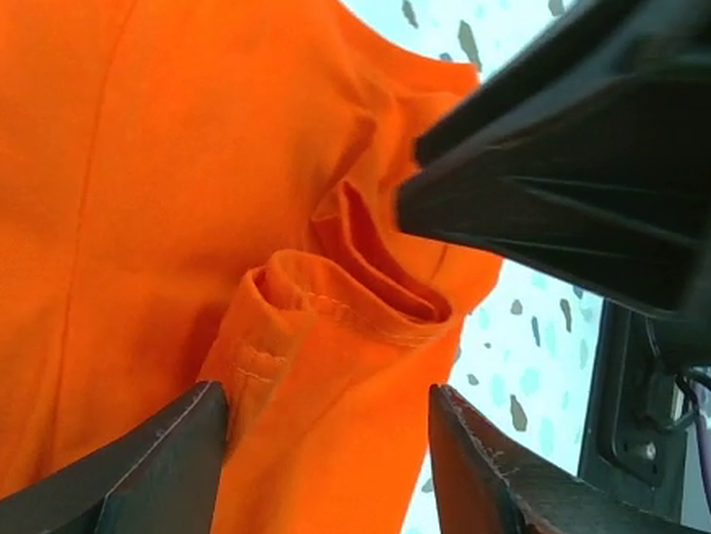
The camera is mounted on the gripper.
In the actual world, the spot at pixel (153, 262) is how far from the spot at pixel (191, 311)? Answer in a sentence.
They're about 0.017 m apart.
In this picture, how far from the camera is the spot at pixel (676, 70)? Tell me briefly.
About 0.118 m.
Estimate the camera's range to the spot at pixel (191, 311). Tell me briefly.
About 0.179 m.
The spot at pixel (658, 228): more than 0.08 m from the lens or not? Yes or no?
yes
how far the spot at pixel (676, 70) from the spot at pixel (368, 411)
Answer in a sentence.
They're about 0.147 m apart.
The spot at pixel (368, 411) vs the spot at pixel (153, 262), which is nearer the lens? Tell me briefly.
Closer: the spot at pixel (153, 262)
